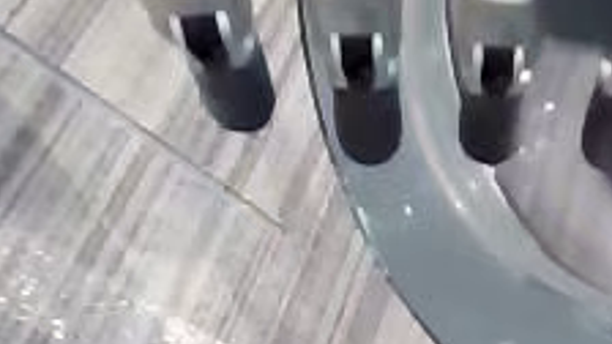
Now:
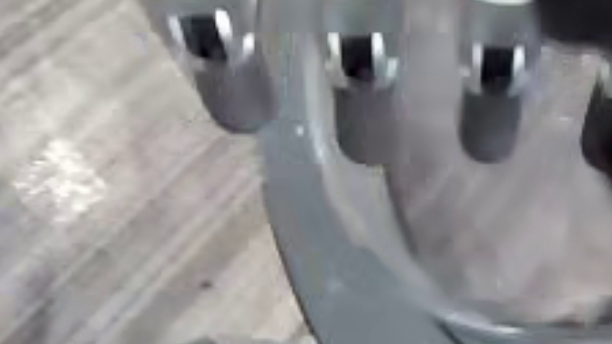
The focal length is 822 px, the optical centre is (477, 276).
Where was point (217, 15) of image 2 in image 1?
on the gripper
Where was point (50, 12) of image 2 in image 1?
[117, 205]
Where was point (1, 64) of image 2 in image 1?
[94, 271]
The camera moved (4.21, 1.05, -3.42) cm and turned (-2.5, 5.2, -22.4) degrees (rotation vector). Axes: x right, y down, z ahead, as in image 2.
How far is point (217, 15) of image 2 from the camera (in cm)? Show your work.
Same point in image 1: it moves with the camera, so can't triangulate
Depth ≈ 11.5 cm
